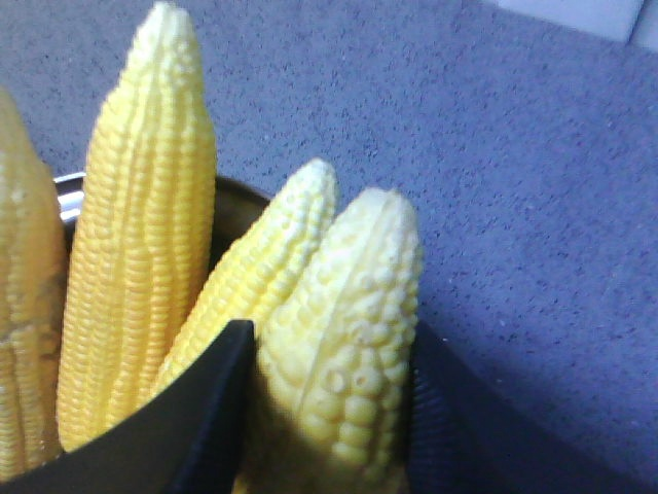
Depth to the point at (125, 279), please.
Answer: 17.8 cm
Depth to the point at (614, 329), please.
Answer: 29.8 cm
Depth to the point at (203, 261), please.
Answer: 18.4 cm
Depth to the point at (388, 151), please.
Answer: 38.2 cm
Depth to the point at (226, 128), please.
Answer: 41.6 cm
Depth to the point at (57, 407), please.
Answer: 20.9 cm
